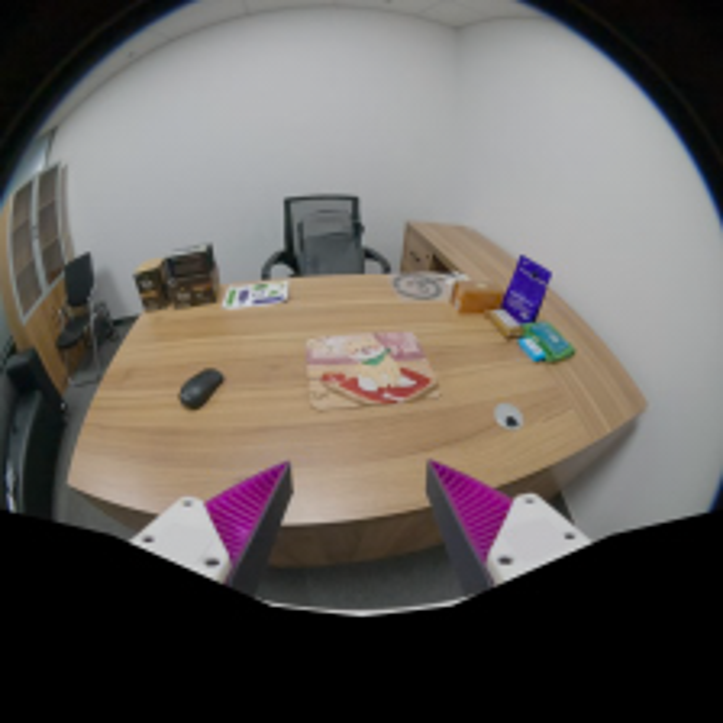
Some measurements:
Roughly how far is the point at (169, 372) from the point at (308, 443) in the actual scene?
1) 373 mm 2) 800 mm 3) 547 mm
1) 373 mm
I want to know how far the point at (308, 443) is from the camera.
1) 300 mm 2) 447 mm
2) 447 mm
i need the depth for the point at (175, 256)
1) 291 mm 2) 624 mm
2) 624 mm
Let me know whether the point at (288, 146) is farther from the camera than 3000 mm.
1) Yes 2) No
2) No
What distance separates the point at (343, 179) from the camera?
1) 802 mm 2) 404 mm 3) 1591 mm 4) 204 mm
3) 1591 mm
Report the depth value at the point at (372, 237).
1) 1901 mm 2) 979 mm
1) 1901 mm
